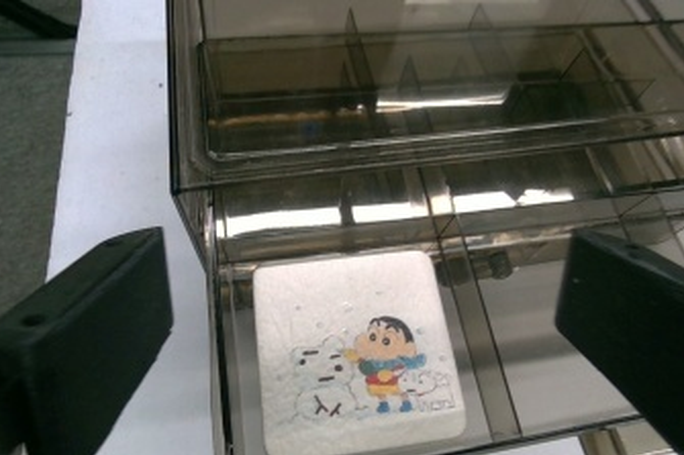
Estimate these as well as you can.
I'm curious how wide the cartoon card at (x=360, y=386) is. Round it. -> 6 cm
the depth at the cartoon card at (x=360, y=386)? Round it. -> 13 cm
